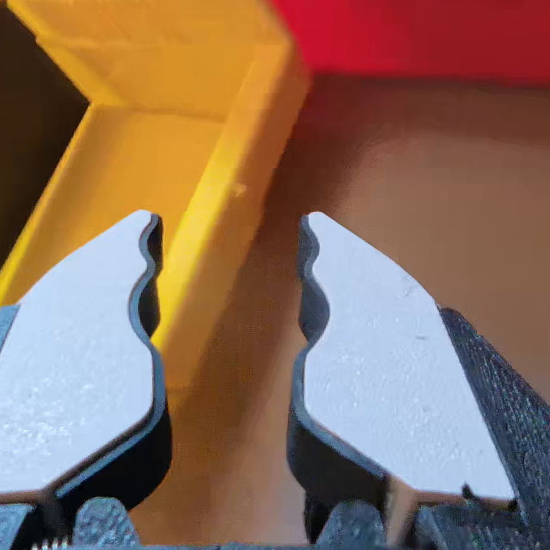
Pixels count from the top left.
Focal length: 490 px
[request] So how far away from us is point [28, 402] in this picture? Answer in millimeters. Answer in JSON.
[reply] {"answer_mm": 72}
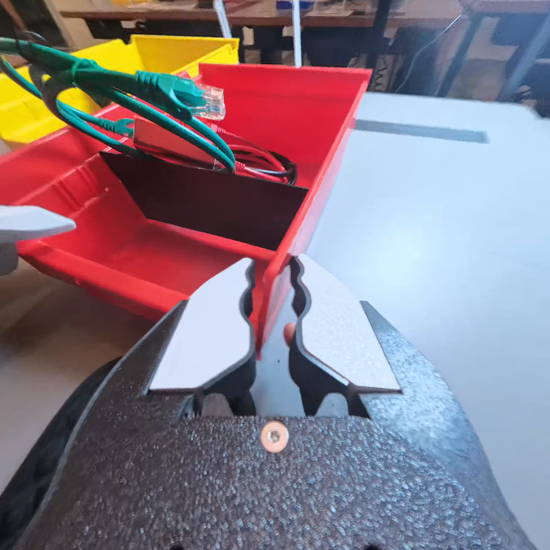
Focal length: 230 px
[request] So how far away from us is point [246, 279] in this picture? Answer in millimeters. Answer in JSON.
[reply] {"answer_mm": 106}
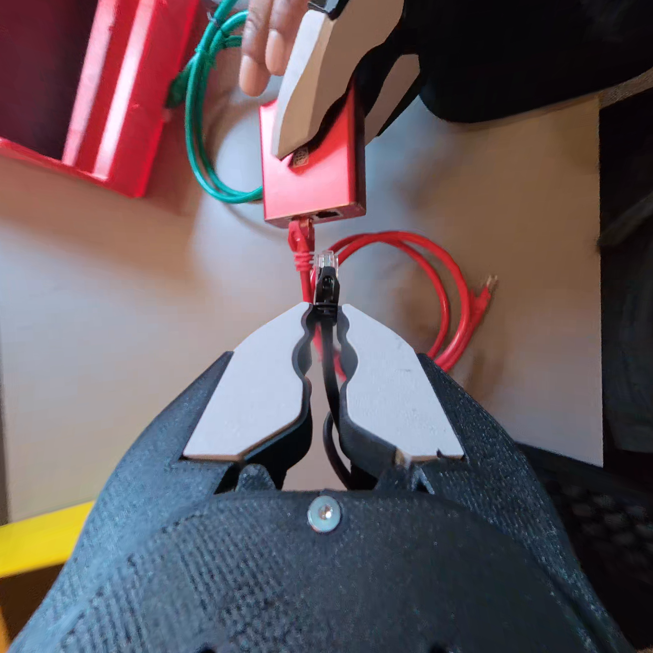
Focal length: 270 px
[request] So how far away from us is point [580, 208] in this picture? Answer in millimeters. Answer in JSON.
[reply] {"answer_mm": 210}
